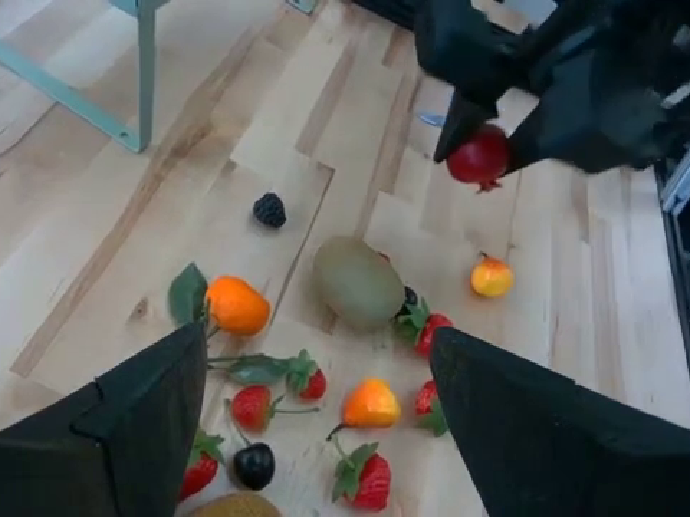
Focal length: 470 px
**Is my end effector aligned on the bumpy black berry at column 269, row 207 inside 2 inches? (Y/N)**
Y

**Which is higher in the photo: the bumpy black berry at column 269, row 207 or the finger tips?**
The bumpy black berry at column 269, row 207 is higher in the photo.

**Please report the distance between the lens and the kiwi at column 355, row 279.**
12.4 inches, roughly.

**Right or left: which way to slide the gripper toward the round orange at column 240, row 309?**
Going by the photo, left.

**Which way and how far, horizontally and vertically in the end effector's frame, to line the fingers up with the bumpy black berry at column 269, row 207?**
It's 0.7 inches to the left and 1.0 inches down in the gripper's frame.

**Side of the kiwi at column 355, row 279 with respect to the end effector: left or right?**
It's right for the kiwi at column 355, row 279.

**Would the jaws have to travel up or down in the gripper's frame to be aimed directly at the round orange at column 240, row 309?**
In the gripper's own frame, pointing straight at the round orange at column 240, row 309 requires the gripper to move down.

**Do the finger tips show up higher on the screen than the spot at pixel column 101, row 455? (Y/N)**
Y.

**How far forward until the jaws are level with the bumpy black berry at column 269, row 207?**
I'd say 10.0 inches.

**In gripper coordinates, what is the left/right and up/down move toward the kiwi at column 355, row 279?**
The sideways and vertical offset from the gripper's axis to the kiwi at column 355, row 279 is 1.6 inches to the right and 2.5 inches down.

